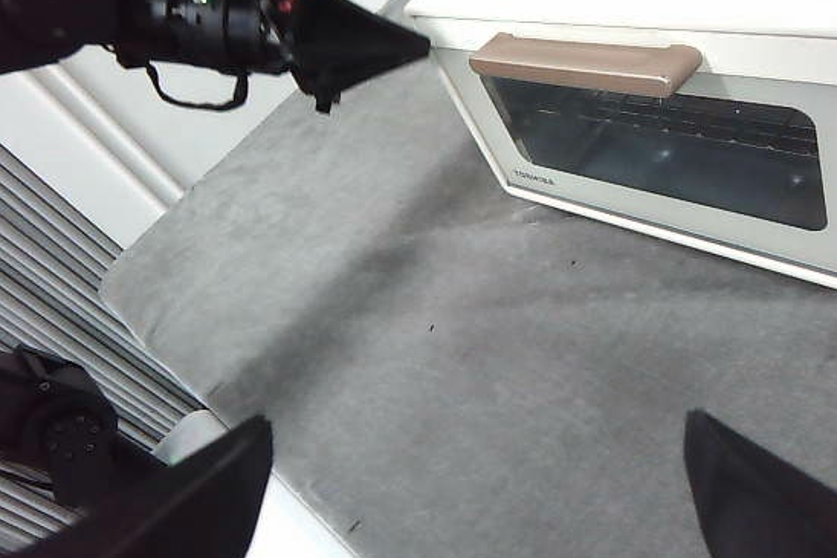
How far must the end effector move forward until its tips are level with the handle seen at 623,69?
24.2 cm

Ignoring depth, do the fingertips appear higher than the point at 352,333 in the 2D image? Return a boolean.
false

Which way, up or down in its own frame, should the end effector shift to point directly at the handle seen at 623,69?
up

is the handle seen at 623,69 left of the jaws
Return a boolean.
false

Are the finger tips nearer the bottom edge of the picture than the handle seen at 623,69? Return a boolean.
true

